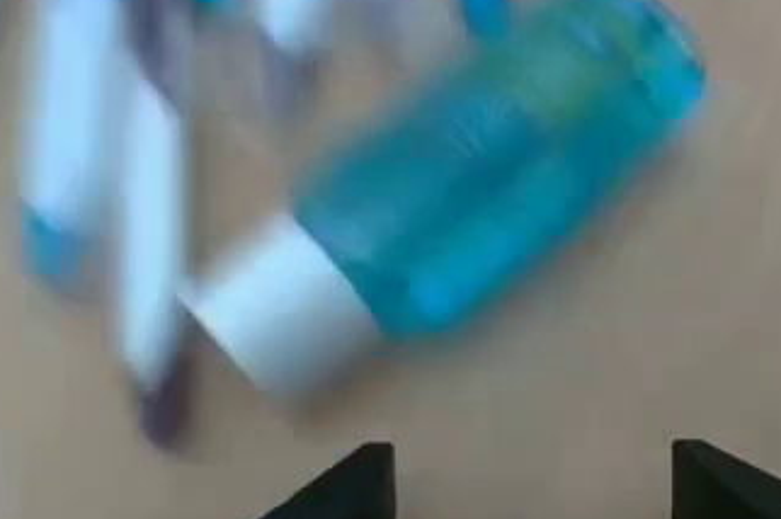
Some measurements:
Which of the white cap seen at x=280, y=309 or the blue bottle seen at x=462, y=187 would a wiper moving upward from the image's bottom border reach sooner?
the white cap
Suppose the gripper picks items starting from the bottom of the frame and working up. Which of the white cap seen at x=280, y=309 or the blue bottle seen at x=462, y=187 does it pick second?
the blue bottle
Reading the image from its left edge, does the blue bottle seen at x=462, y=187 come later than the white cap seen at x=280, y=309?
yes
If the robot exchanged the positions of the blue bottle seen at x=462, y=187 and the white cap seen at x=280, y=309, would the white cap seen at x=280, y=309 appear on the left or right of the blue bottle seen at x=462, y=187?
right
